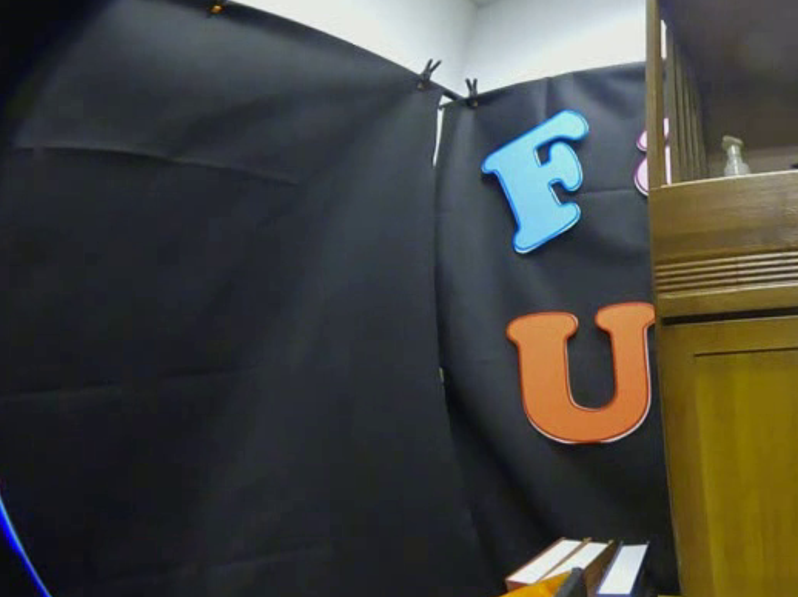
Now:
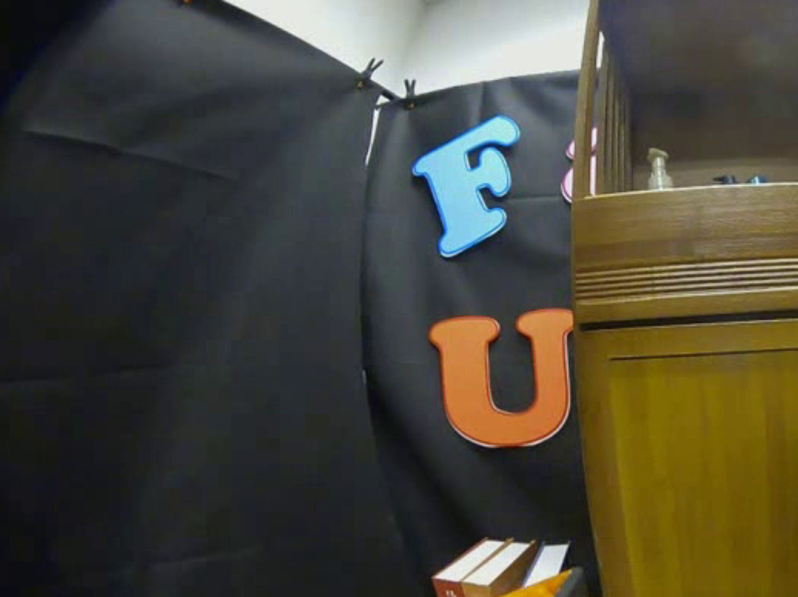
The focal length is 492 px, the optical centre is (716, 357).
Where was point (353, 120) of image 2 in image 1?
[417, 121]
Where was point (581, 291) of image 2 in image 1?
[662, 284]
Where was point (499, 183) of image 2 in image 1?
[571, 178]
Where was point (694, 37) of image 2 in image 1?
[758, 22]
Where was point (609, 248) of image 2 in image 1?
[690, 238]
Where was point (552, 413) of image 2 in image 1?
[632, 408]
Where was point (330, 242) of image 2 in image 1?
[400, 242]
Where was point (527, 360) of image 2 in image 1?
[607, 355]
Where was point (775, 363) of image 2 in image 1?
out of view
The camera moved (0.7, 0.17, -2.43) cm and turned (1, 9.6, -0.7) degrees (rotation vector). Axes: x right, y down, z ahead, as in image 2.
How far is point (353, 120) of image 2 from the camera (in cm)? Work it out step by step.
Match in image 1: (417, 121)
Lens distortion: too large to triangulate
Estimated depth ≈ 72.5 cm
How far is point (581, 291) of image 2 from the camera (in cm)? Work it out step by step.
Match in image 1: (662, 284)
Lens distortion: too large to triangulate
Estimated depth ≈ 45.8 cm
